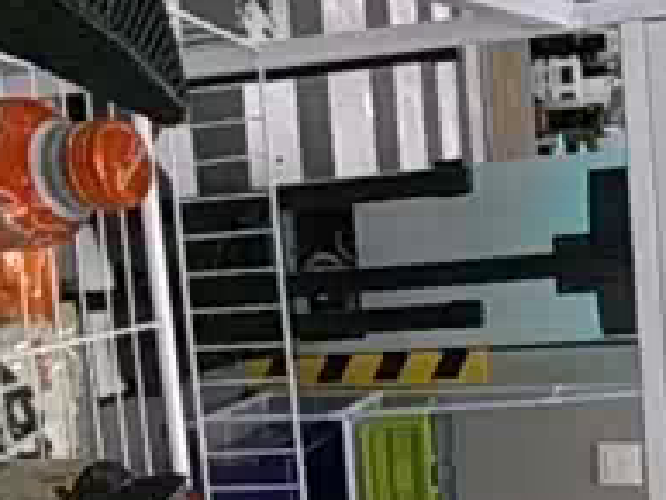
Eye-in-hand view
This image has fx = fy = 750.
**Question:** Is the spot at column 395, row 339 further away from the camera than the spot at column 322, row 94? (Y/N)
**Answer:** N

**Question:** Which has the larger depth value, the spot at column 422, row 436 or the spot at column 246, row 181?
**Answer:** spot at column 246, row 181

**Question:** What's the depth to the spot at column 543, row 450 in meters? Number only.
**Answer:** 2.10

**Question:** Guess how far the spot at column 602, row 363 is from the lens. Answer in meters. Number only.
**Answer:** 2.06

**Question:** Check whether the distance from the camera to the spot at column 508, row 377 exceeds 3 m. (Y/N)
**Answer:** N

